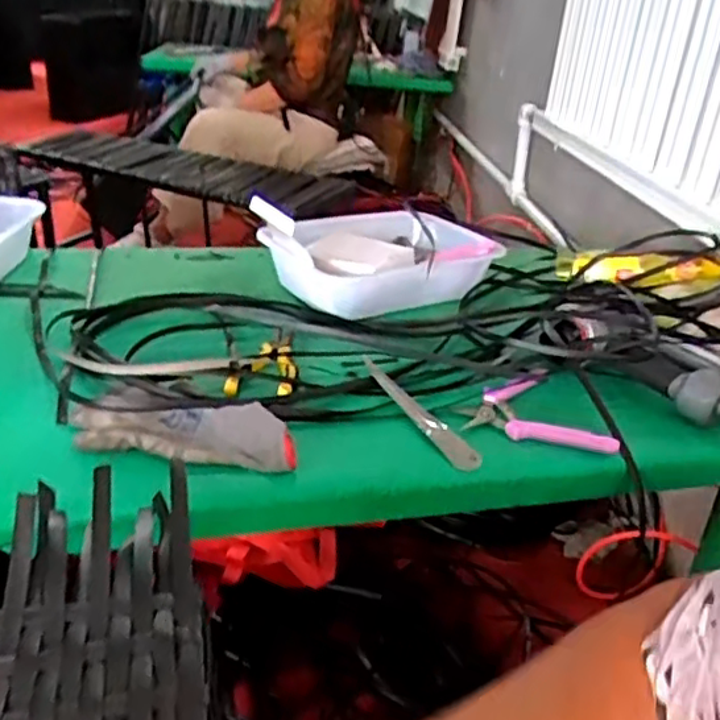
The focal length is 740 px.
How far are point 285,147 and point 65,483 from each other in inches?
70.72

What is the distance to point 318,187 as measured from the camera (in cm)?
122.2

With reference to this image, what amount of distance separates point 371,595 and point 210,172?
0.799 metres

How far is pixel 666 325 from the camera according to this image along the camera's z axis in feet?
2.632

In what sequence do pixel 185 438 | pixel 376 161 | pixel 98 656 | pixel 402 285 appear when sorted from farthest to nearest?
1. pixel 376 161
2. pixel 402 285
3. pixel 185 438
4. pixel 98 656

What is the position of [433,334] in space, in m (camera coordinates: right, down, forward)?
(0.081, -0.028, 0.811)

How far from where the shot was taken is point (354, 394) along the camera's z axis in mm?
709

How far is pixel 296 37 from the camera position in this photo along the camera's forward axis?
2.053 meters

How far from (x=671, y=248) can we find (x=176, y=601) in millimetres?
813

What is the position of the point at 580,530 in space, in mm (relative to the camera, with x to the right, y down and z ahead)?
(366, 283, 1219)

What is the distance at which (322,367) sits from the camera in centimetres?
74.5

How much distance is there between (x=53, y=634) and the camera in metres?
0.311

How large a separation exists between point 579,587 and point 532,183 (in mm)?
1017

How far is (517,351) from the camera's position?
28.79 inches

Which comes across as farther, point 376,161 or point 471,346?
point 376,161

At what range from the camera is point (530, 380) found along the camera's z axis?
2.366 feet

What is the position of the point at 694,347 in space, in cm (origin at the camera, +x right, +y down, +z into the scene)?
(35.3, -1.3, 77.7)

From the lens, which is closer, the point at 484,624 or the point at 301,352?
the point at 301,352

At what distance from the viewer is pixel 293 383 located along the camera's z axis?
2.328 feet

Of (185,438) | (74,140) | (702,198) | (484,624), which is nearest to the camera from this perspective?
(185,438)

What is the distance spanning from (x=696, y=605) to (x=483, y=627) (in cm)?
81.5

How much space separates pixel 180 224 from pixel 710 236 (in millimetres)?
1449

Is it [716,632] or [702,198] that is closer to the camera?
[716,632]
